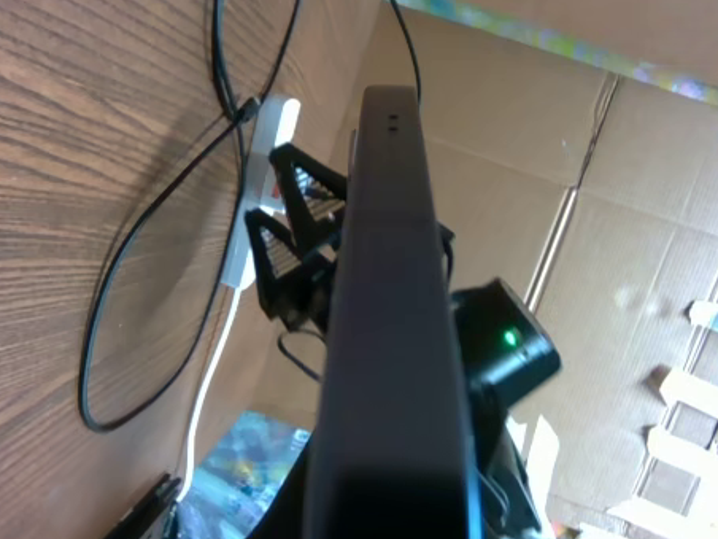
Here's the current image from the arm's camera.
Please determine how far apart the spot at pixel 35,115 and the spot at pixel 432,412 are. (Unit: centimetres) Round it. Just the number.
23
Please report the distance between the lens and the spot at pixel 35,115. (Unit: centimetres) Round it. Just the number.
22
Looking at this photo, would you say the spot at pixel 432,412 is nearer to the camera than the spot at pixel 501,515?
yes
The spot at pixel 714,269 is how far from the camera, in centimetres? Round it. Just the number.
93
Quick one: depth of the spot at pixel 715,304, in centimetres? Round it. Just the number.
93
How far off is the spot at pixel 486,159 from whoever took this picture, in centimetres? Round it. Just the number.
94
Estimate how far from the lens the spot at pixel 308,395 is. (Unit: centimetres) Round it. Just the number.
100
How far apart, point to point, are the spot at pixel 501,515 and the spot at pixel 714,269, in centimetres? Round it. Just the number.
82
